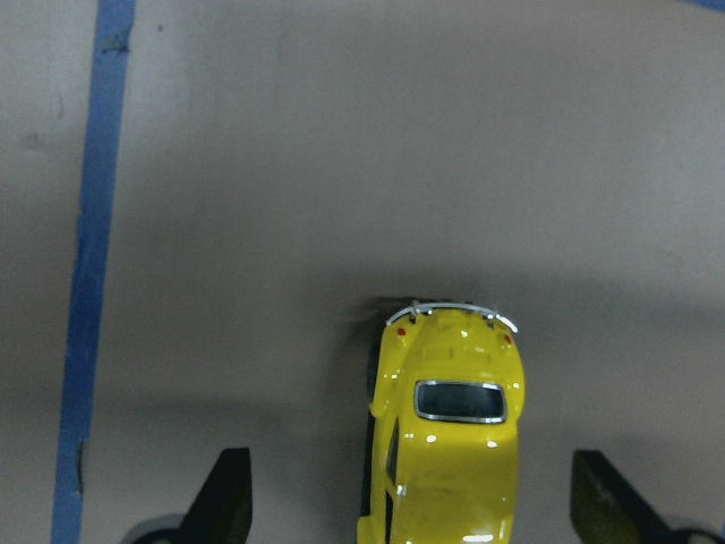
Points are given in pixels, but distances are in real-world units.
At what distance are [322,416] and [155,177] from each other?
97mm

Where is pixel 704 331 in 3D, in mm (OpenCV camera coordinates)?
(118, 21, 184)

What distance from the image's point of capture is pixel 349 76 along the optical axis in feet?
0.537

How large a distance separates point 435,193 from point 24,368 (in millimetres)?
149

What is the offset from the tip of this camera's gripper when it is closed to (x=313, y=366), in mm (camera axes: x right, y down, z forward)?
(-30, -26, 19)

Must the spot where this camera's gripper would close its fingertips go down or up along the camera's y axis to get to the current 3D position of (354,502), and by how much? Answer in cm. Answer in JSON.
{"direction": "down", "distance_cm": 2.5}

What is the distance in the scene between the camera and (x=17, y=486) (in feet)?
0.597

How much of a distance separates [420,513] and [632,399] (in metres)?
0.094

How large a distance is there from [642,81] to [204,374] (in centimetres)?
17.3

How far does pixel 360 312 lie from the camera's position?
0.177 meters

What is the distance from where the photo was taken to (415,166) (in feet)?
0.555

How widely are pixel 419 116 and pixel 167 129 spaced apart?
7.9 centimetres

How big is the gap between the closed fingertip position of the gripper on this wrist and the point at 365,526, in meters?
0.030

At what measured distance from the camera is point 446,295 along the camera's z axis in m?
0.177

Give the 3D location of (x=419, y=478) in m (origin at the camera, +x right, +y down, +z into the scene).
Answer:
(0.014, 0.056, 0.142)

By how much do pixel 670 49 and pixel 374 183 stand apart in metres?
0.104

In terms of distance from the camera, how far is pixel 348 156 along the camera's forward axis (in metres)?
0.168

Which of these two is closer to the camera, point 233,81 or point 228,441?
point 233,81

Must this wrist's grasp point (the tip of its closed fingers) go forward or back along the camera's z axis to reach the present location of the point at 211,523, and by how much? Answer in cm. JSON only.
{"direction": "back", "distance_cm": 4.8}

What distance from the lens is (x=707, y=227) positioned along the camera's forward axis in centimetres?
17.7

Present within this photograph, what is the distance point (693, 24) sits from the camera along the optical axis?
16.6 cm

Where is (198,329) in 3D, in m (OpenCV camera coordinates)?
(-0.056, 0.019, 0.175)

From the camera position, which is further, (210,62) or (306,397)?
(306,397)

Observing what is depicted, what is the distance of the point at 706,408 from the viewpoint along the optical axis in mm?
189

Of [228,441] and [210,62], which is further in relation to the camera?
[228,441]
